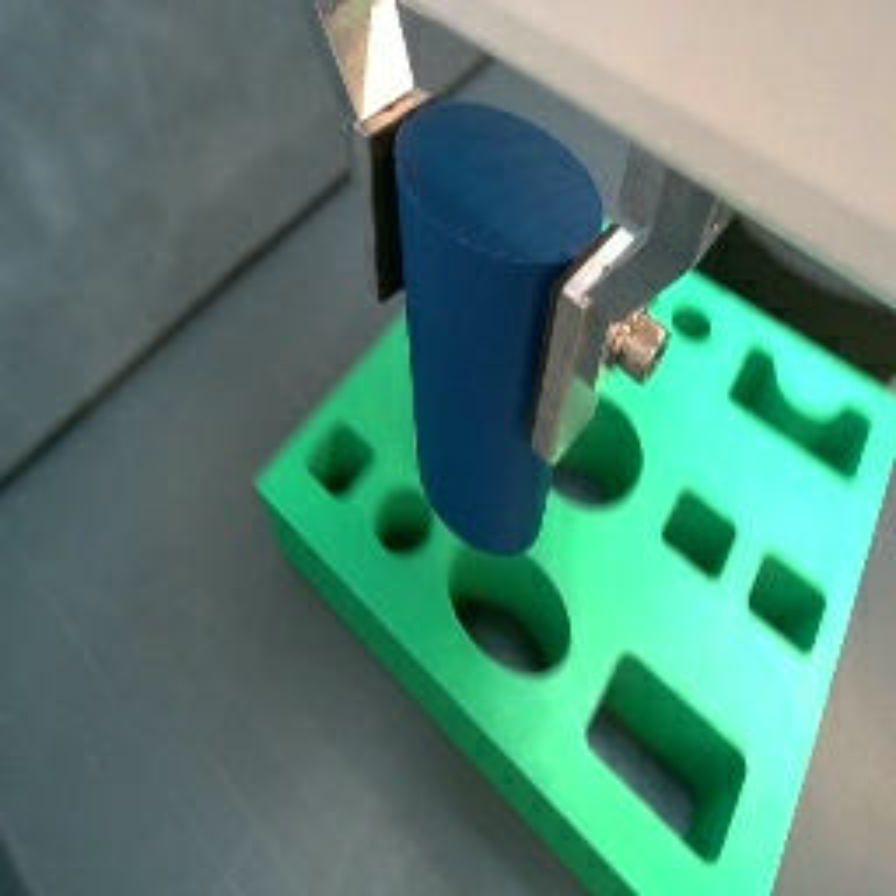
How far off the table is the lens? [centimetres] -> 26.0 centimeters.
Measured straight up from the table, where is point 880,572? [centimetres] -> 0.0 centimeters.
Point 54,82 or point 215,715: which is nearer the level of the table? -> Point 215,715.
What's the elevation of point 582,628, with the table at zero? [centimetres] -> 4.9 centimeters.
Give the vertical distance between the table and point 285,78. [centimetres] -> 5.7 centimeters.
